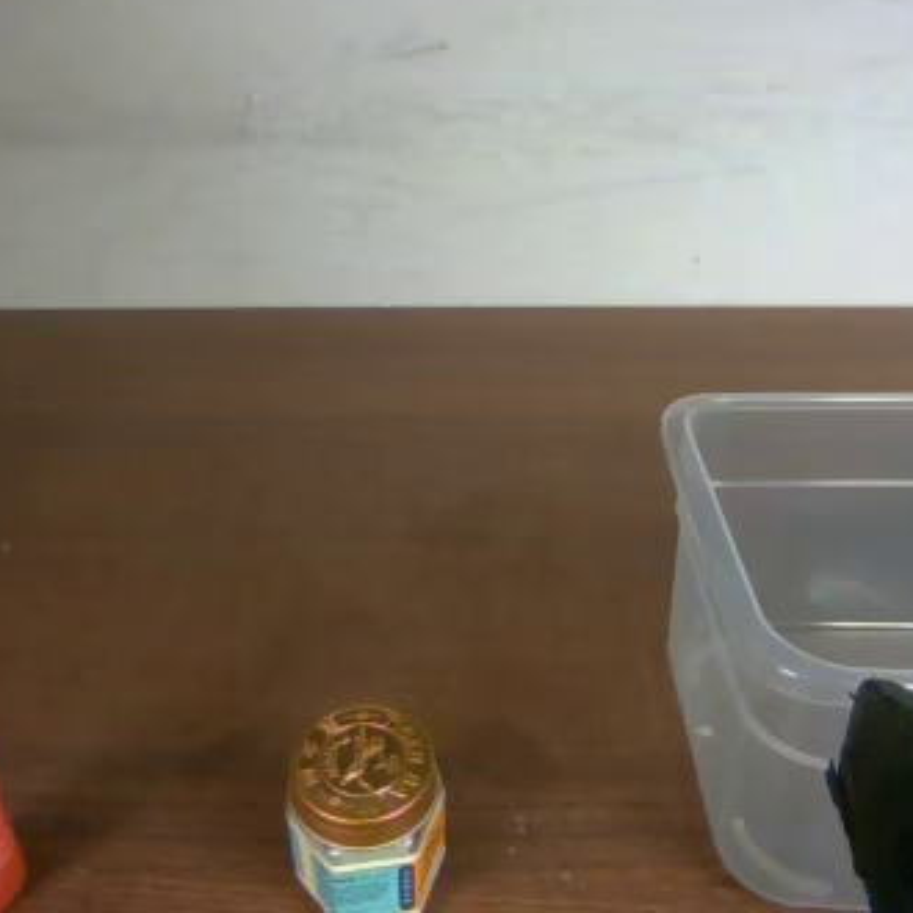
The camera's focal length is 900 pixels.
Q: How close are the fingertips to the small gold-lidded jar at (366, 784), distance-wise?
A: 15.6 centimetres.
